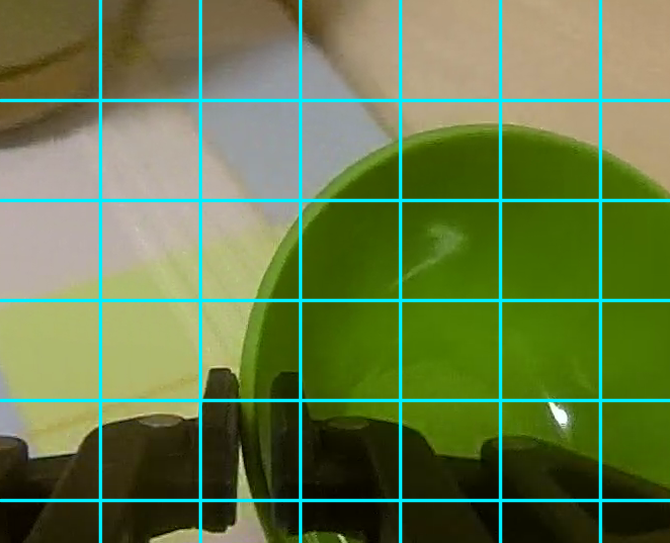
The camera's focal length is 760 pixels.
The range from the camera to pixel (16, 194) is 15.7 in.
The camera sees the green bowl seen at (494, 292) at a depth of 8.4 in.
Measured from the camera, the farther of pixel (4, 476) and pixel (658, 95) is pixel (658, 95).
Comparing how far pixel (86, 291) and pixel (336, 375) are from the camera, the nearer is pixel (336, 375).
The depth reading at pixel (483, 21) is 16.4 in.
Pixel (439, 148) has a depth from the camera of 7.3 in.
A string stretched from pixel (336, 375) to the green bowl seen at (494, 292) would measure 2.0 in.
